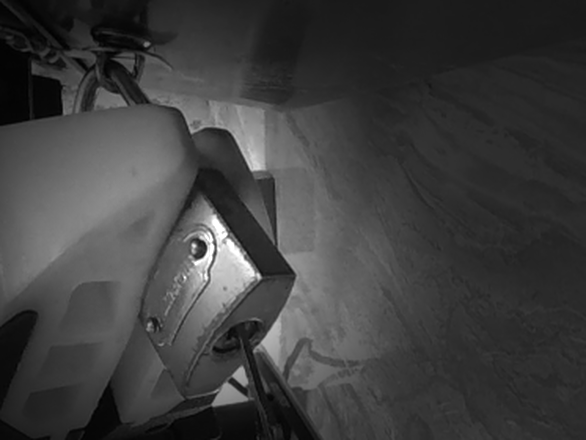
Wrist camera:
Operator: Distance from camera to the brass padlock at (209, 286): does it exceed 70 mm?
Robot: Yes
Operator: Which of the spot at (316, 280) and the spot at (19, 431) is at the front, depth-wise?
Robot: The spot at (19, 431)
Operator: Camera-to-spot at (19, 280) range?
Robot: 90 mm
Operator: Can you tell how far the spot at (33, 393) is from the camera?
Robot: 106 mm
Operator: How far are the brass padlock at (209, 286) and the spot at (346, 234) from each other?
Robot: 221 mm
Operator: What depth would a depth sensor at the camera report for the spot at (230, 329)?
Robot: 96 mm
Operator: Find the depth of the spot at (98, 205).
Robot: 93 mm
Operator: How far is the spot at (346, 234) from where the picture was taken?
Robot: 310 mm
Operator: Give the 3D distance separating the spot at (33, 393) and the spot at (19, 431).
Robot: 8 mm
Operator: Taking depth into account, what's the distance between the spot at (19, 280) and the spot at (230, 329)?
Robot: 32 mm
